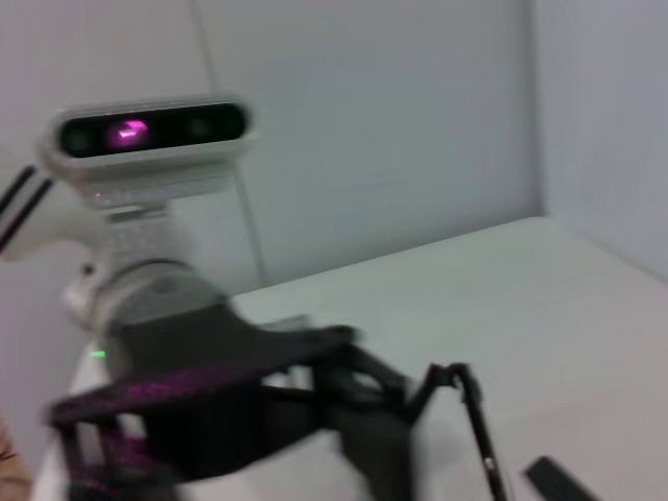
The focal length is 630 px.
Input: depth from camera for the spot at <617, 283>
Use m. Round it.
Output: roughly 0.62 m
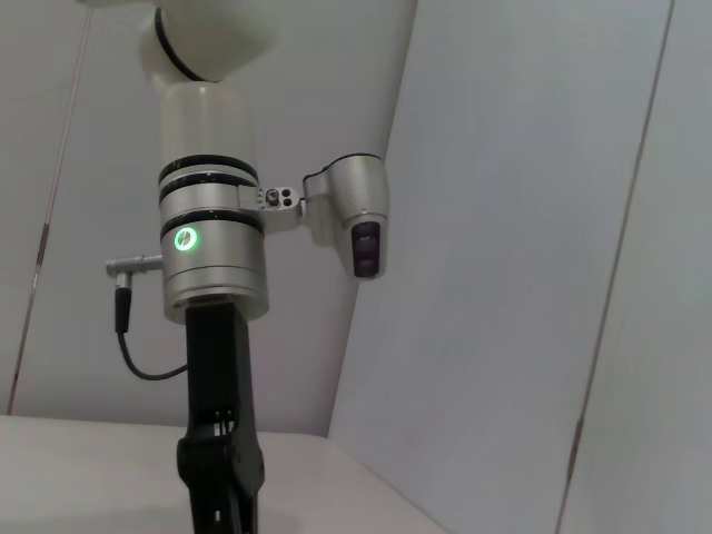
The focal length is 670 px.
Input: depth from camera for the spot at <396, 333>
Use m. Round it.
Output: roughly 0.77 m
